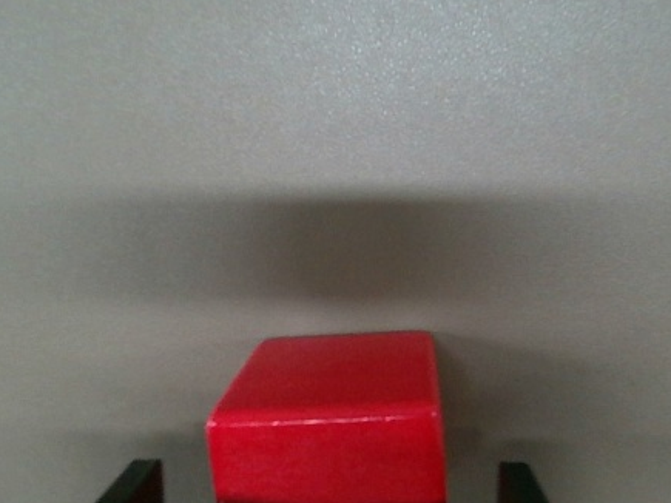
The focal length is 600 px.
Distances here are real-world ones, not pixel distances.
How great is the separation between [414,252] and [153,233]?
0.072 meters

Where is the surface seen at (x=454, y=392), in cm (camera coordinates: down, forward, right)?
(4.0, 16.7, 3.4)

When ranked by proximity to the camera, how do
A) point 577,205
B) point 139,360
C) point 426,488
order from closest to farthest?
1. point 426,488
2. point 577,205
3. point 139,360

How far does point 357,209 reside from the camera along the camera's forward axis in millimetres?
161

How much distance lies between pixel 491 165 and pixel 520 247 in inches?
0.92

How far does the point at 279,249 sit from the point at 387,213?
0.031m

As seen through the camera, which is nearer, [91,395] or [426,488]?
[426,488]

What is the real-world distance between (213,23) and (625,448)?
16.2 cm

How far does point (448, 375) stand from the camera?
0.547 ft

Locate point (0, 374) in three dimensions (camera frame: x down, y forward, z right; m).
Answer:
(0.036, 0.181, -0.098)

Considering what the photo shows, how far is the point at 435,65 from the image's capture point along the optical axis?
15.2cm

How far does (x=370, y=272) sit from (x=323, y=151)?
1.37 inches

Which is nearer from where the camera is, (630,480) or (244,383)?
(244,383)

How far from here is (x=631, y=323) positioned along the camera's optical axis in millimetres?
158

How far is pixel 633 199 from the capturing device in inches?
6.01

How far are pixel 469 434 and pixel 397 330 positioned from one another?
1.46 inches

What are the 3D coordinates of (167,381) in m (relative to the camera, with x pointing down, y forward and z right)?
(0.038, 0.176, -0.048)

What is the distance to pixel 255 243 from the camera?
0.165 m

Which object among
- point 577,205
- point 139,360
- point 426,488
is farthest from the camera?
point 139,360

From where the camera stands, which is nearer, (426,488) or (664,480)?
(426,488)

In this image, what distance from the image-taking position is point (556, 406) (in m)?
0.165

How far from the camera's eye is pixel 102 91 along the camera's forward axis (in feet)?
0.532

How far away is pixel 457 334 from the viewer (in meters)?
0.164
